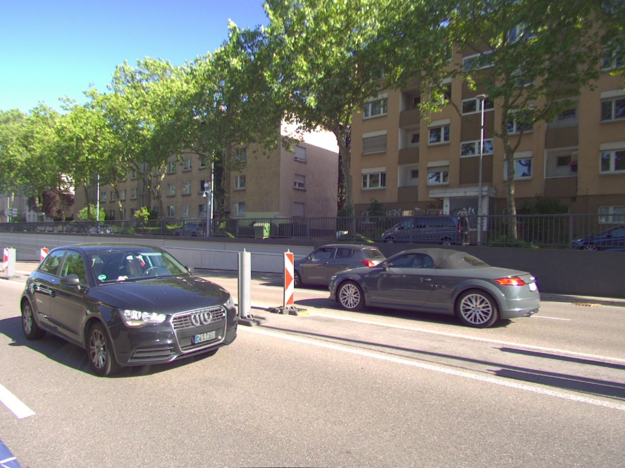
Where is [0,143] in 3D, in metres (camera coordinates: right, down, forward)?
(-47.79, -13.50, 56.39)

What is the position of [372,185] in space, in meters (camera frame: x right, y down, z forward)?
(4.63, -3.73, 31.10)

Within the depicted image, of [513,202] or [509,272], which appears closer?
[509,272]

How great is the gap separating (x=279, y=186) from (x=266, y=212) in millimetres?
2950

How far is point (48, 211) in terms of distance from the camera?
2623 inches

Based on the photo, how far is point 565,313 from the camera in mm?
6243

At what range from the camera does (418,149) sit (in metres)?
28.5

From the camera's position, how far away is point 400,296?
766 cm

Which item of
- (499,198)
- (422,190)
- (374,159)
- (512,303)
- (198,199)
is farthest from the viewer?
(198,199)

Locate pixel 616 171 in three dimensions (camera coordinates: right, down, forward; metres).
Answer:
(16.13, -3.26, 21.98)

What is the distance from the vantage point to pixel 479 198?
2401 cm

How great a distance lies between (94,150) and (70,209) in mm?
44544

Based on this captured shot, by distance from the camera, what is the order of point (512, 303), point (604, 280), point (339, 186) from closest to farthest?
point (512, 303) < point (604, 280) < point (339, 186)

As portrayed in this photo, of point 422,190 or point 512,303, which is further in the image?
point 422,190

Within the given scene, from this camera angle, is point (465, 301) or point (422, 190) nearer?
point (465, 301)

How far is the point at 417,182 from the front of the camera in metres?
30.1

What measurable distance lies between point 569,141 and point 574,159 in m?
1.29

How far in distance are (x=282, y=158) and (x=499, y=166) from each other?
18.8 meters

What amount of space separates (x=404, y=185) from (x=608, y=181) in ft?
39.8

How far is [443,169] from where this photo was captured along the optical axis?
2746 cm

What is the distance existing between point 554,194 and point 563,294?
20326mm

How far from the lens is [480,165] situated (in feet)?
85.7

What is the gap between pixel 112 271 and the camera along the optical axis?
6.31m
